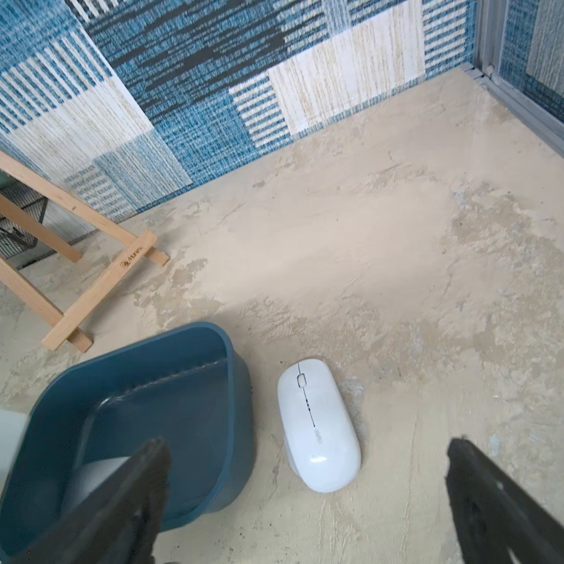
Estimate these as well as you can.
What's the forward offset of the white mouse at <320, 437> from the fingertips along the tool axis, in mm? 122
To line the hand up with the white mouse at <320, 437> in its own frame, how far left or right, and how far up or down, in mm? 9 right, then 144 down
